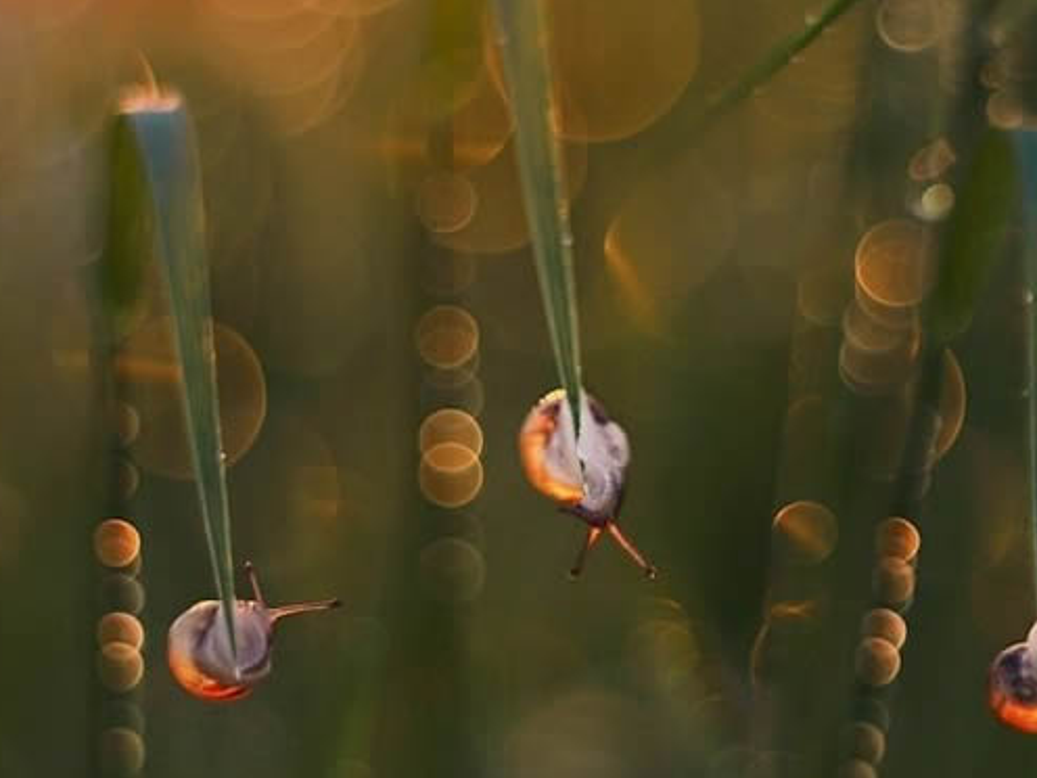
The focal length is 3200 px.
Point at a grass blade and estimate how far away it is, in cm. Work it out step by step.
Location: (180, 266)
Endpoints: (139, 95), (235, 659)
Span in the image = sqrt((235 - 139)^2 + (659 - 95)^2) = 572 px
True span ≈ 4.6 cm
Distance from the camera = focal length * true span / span in the image = 3200 * 4.6 / 572 = 25.7 cm
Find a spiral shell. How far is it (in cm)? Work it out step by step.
Location: (573, 461)
Endpoints: (536, 404), (615, 513)
Span in the image = sqrt((615 - 536)^2 + (513 - 404)^2) = 135 px
True span ≈ 1.1 cm
Distance from the camera = focal length * true span / span in the image = 3200 * 1.1 / 135 = 26.1 cm
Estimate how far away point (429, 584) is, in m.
0.351
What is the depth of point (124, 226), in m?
0.287
